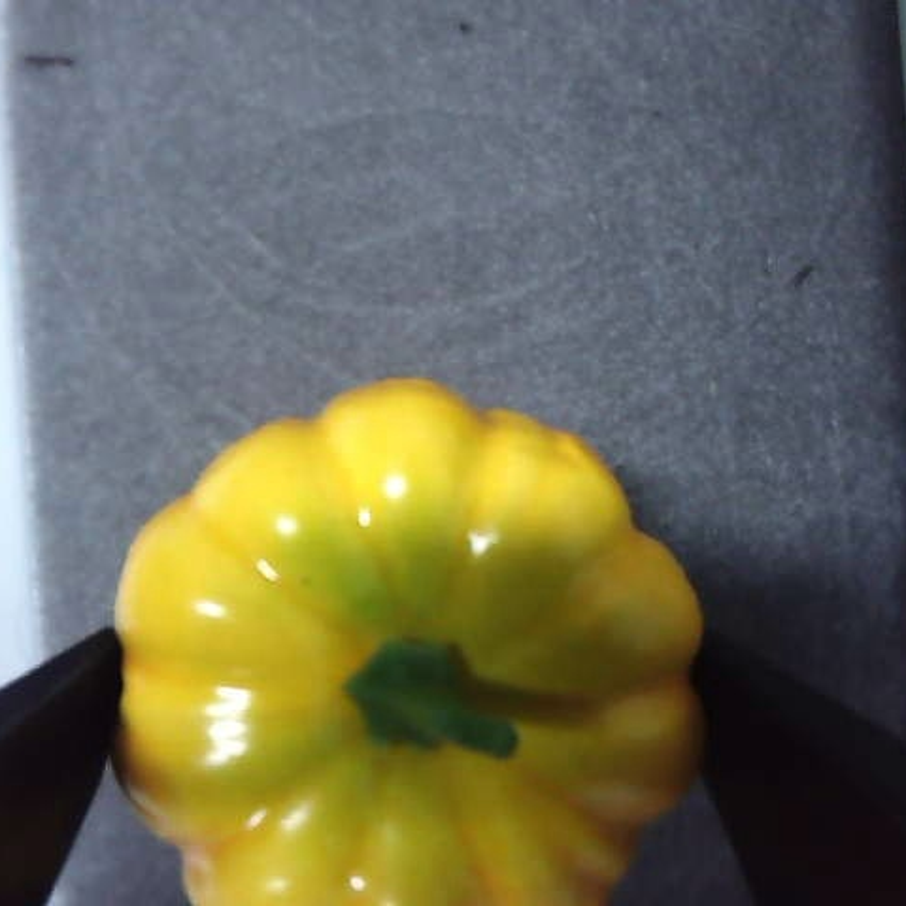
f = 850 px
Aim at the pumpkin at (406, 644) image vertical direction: Up.
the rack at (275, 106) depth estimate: Rack not visible.
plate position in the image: No plate visible.
